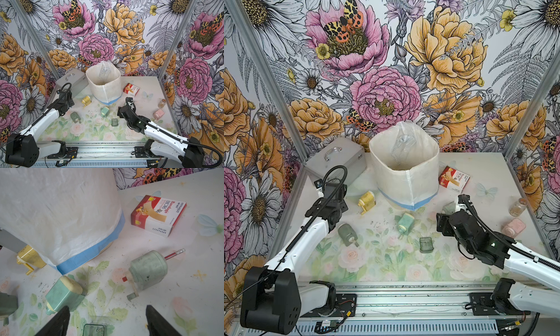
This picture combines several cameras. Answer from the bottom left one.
**distance camera the point at column 59, row 303
Measure in cm.**
19.7 centimeters

**Report the point-to-point distance between the point at column 24, row 310 and the teal pencil sharpener at column 65, row 294. Measure in cm.**
21.9 centimeters

**The point at column 60, row 181 and the point at column 64, row 287: distance (cm)?**
18.9 centimeters

**Is the teal pencil sharpener at column 65, row 294 less than 9 centimeters out from the lens? True or false?**
false

**Any idea how far the point at column 27, row 265 is from the point at column 67, row 202 (cm)?**
31.7 centimeters

